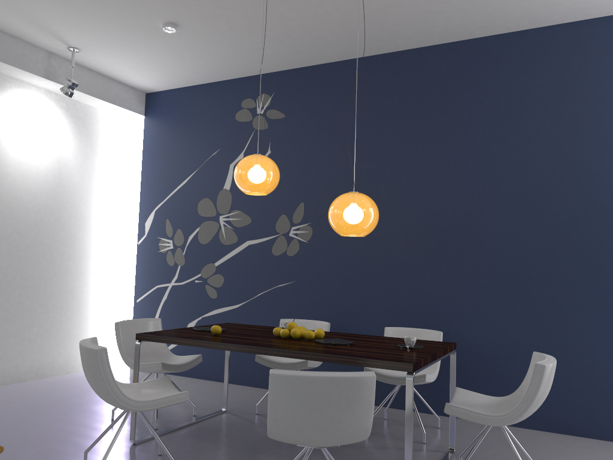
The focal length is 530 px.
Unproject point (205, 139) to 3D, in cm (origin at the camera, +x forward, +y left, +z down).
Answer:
(636, 122, -108)

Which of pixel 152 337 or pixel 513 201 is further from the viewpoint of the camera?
pixel 513 201

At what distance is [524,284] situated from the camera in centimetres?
460

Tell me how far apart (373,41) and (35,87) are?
12.1ft

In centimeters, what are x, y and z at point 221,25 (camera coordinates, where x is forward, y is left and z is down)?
(489, 78, -188)

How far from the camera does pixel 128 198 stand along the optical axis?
6992 mm

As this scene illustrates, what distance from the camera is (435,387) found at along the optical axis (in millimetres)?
4872

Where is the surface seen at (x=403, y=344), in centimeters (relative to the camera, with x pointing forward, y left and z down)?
(372, -68, 80)

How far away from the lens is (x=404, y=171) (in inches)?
204

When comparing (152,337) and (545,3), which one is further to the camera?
(545,3)

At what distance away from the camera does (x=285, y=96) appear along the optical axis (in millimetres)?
5889

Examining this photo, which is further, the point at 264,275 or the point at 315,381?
the point at 264,275

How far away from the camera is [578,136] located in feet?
14.8

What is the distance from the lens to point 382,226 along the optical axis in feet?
17.2

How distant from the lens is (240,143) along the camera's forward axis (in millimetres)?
6112

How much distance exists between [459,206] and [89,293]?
443cm

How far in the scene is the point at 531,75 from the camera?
4.72 meters

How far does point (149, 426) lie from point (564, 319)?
11.0 feet

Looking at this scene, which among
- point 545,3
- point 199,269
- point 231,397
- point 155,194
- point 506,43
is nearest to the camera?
point 545,3

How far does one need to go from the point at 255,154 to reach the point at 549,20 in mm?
2834

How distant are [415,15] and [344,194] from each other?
1.97 metres

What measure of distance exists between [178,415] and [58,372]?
2.26 metres

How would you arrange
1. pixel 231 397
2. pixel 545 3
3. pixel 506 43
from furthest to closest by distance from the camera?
pixel 231 397 → pixel 506 43 → pixel 545 3
